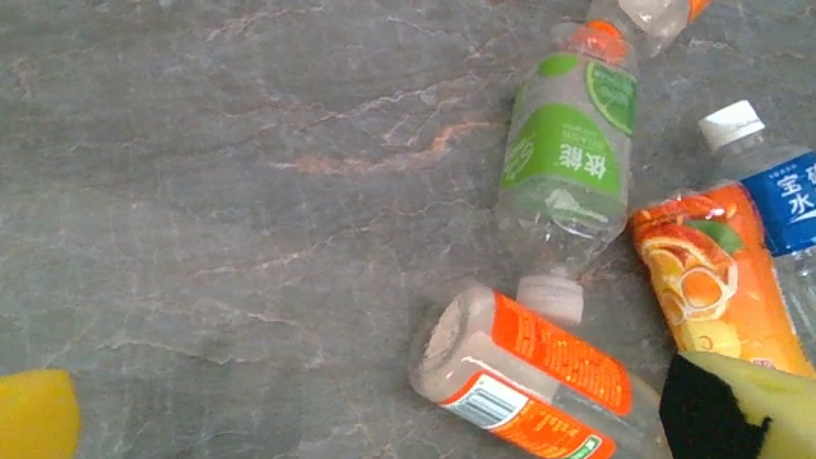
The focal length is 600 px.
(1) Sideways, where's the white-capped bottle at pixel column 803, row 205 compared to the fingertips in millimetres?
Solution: 237 mm to the right
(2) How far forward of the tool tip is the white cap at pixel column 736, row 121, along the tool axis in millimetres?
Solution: 262 mm
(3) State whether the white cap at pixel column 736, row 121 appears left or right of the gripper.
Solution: right
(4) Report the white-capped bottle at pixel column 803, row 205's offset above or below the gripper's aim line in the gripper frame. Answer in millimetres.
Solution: 88 mm down
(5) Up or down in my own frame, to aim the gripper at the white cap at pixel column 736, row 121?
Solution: down
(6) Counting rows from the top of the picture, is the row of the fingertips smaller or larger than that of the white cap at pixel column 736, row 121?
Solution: larger
